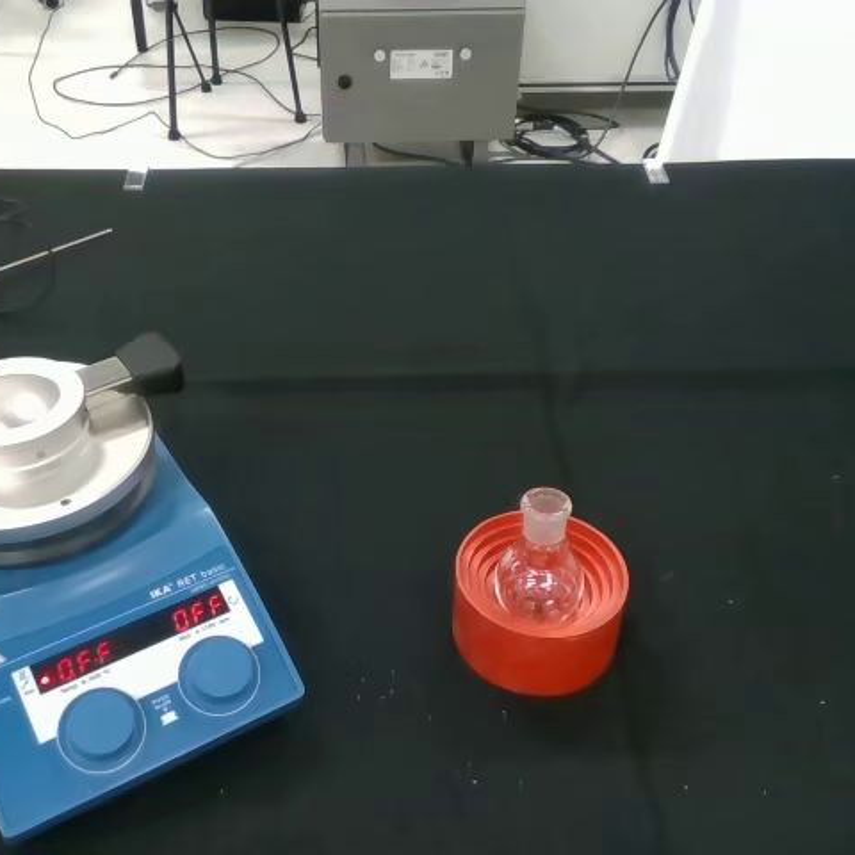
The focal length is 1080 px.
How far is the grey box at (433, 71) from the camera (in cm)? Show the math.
Actual size ≈ 42.3 cm
Endpoints: (321, 71), (519, 71)
Size in pixels = 519 - 321 = 198 px
Distance from the camera = focal length · actual size / size in pixels = 1080 · 42.3 / 198 = 230.7 cm
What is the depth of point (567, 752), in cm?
56.9
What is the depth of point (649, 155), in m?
2.651
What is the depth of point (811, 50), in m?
1.631
